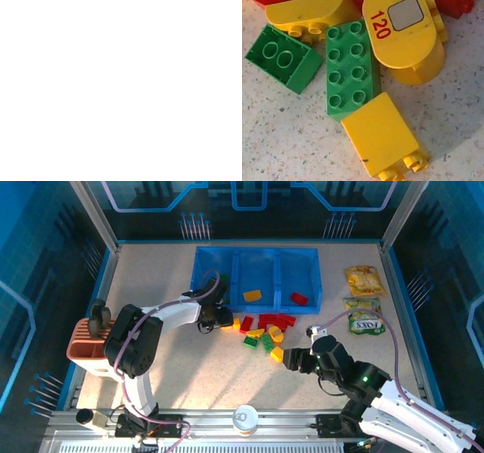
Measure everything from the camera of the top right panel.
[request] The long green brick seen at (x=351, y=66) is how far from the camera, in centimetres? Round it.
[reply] 24 centimetres or so.
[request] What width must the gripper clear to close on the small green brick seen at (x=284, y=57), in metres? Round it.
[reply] I'd put it at 0.03 metres.
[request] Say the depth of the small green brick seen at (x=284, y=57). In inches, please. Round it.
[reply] Looks like 11 inches.
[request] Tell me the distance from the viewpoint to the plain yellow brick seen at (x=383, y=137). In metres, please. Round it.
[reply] Approximately 0.21 metres.
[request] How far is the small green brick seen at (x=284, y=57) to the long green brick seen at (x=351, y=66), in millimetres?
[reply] The distance is about 54 millimetres.
